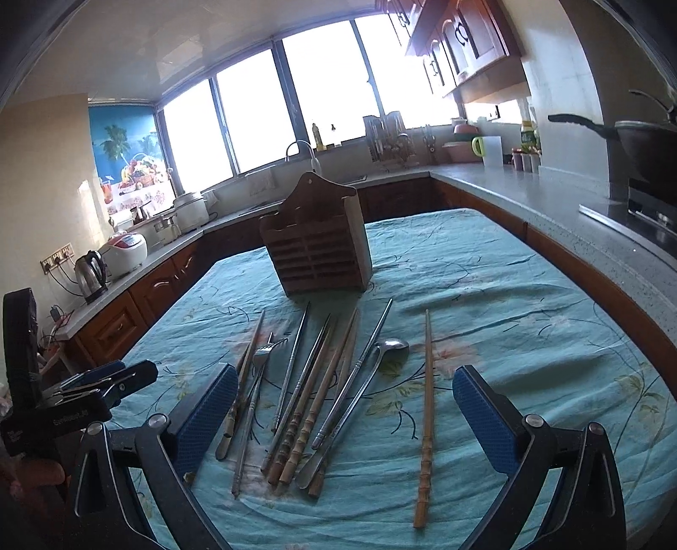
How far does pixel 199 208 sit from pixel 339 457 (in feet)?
6.885

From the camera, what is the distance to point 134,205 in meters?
1.529

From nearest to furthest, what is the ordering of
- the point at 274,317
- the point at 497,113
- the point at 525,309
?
1. the point at 525,309
2. the point at 274,317
3. the point at 497,113

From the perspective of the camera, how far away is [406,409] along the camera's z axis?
193mm

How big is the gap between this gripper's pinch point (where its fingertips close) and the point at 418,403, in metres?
0.106

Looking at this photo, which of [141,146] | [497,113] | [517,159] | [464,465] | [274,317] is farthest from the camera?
[141,146]

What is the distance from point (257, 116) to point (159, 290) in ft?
5.347

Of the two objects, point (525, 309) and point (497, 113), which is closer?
point (525, 309)

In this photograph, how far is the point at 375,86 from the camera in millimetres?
1560

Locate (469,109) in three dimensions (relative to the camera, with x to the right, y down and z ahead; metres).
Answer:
(0.961, -1.378, 1.462)

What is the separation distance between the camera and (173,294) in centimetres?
120.4

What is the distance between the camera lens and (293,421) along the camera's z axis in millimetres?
202

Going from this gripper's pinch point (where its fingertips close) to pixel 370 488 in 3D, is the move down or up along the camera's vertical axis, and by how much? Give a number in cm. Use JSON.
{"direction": "down", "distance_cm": 9.9}

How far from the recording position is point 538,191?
49.9 cm

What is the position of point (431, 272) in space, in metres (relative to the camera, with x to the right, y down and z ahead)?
(0.133, -0.028, 0.382)

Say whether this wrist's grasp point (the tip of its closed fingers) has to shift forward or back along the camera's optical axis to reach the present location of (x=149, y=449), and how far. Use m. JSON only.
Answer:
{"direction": "back", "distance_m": 0.083}

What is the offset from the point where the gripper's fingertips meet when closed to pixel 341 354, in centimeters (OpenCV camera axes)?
(-0.4, 3.3, 14.7)

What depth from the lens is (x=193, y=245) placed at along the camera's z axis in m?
1.412

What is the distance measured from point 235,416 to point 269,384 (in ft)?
0.170

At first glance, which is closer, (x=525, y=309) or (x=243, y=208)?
(x=525, y=309)

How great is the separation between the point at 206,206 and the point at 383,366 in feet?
7.139

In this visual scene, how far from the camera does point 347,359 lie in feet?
0.861

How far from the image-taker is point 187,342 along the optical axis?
0.377m

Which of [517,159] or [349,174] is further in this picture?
[349,174]

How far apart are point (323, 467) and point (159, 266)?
4.545 ft

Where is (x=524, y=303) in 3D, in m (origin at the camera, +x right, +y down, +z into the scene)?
(0.214, 0.015, 0.256)

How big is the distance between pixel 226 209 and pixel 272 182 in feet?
1.558
